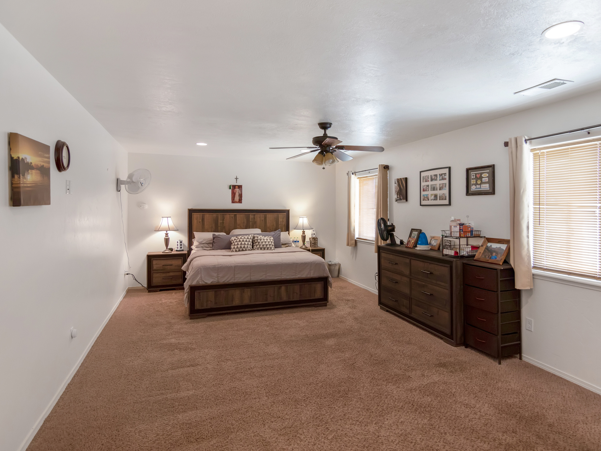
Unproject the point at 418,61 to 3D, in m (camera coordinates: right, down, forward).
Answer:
(0.78, -1.08, 2.25)

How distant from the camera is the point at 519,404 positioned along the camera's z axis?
8.13 feet

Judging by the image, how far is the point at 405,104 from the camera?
3.16 metres

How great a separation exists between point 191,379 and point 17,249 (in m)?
1.61

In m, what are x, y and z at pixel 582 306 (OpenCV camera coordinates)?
(2.35, 0.67, 2.79)

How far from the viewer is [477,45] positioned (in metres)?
2.02

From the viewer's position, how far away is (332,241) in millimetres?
7335

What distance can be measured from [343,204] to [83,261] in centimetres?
472

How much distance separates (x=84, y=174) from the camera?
3.41 metres

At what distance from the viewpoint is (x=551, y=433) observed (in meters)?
2.15

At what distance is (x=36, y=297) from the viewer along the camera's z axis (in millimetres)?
2282

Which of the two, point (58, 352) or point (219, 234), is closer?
point (58, 352)

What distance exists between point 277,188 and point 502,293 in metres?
4.62

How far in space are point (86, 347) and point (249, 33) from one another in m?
3.21

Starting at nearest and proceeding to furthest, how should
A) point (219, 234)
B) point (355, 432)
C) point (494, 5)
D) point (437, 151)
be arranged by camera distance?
point (494, 5), point (355, 432), point (437, 151), point (219, 234)

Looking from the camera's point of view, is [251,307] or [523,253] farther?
[251,307]

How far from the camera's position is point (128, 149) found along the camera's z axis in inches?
229

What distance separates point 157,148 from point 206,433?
15.3 ft

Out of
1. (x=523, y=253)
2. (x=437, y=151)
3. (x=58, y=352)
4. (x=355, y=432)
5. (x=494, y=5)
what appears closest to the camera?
(x=494, y=5)

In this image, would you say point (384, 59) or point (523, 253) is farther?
point (523, 253)

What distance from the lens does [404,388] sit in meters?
2.73

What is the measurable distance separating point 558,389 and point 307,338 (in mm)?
2292

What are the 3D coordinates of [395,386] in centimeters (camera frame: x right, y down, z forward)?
(77, 130, 275)
